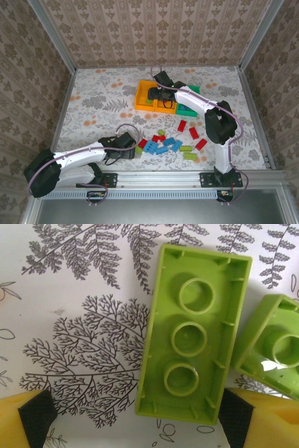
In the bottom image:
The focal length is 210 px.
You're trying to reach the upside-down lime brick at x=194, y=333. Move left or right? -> right
